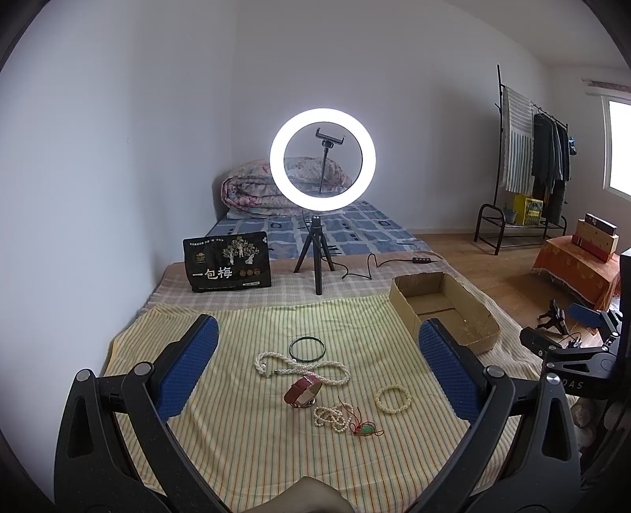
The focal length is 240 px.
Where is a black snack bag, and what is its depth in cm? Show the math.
Position in the image: (217, 262)
Endpoints: (225, 235), (229, 290)
Span in the image = sqrt((229 - 225)**2 + (290 - 235)**2) = 55 px
Real span ~ 14.8 cm
Depth = focal length * real span / span in the image = 240 * 14.8 / 55 = 64.6 cm
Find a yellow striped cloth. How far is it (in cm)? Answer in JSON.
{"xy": [248, 444], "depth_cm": 25.2}
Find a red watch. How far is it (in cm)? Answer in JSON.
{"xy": [305, 389], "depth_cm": 30.7}
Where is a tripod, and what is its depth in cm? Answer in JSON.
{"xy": [316, 236], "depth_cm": 65.1}
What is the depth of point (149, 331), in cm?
43.5
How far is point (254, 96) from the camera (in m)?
1.482
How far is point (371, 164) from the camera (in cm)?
56.9
